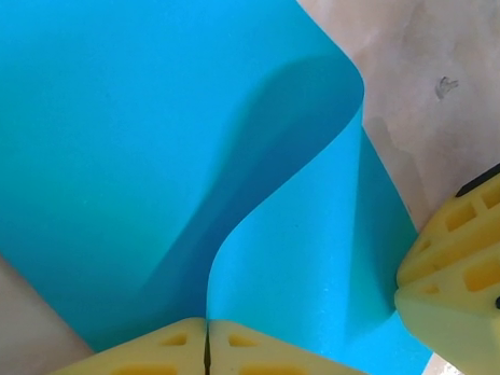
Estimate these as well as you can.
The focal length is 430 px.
[request] What planar move lines the claw up with the blue paper @ (117,94), no forward motion in centimetres?
[reply] left 2 cm / up 5 cm
[request] How far is the blue paper @ (117,94) beyond where the jaws currently end, along the gripper axis in centimetres?
[reply] 2 cm
